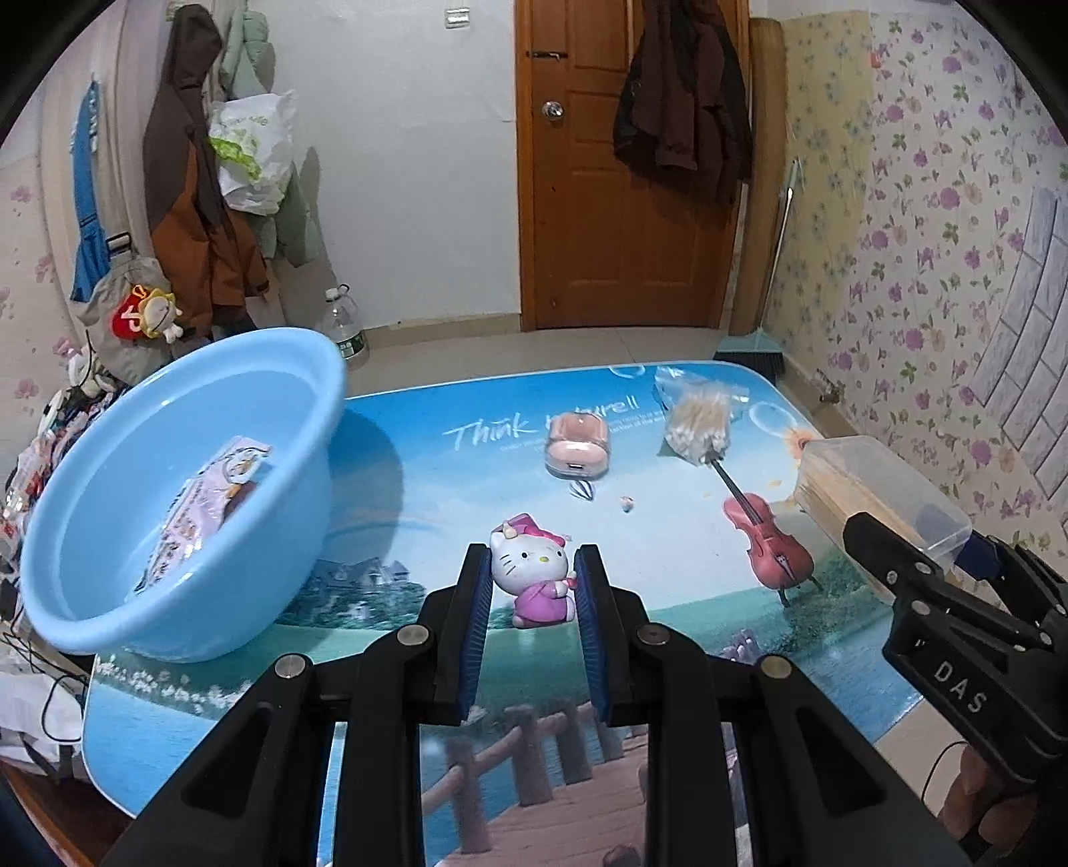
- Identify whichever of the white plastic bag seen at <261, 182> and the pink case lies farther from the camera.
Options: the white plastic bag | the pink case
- the white plastic bag
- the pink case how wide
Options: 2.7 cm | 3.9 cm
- 3.9 cm
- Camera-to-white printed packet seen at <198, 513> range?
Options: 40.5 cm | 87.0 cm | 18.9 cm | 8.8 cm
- 18.9 cm
